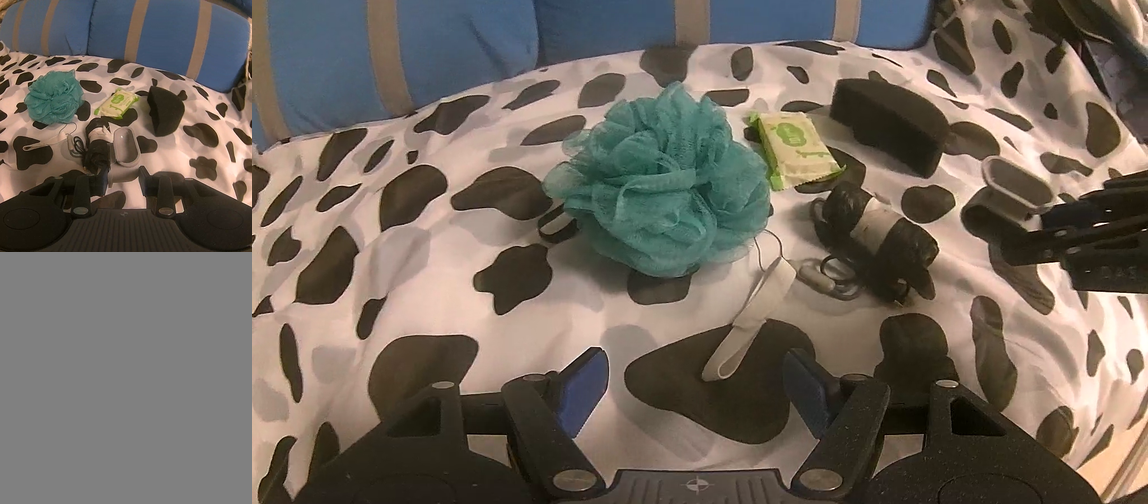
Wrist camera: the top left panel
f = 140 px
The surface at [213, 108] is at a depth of 13.8 in.
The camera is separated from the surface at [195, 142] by 11.1 in.
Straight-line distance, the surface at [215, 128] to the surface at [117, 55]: 15.9 in.
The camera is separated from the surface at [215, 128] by 11.2 in.
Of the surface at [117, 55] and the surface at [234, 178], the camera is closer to the surface at [234, 178].
